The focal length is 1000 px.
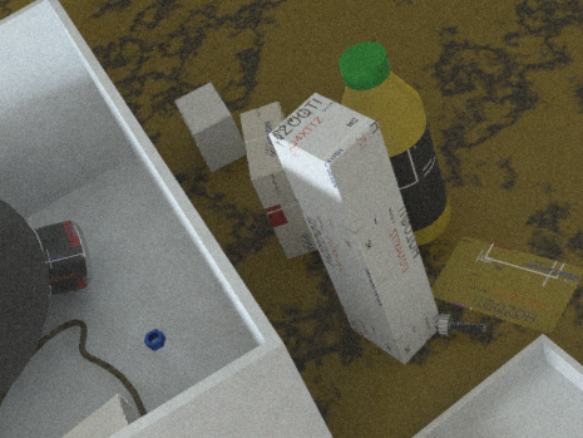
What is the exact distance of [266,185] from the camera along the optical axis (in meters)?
0.67

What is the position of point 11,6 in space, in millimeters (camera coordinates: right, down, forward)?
(-310, -235, 1090)

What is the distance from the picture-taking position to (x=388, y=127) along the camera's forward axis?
0.62 m

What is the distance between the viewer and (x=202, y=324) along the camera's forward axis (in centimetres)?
70.3

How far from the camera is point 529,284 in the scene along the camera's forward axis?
64.9 cm

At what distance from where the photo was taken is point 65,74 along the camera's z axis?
2.545 ft

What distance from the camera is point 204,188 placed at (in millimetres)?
801

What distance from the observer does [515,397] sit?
23.46 inches

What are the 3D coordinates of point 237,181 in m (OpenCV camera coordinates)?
(-0.043, -0.030, 0.795)

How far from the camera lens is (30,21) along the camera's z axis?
73.7cm

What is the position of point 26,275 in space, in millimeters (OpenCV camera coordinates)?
(-177, 38, 660)

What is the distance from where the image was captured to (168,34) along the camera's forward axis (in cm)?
96.2
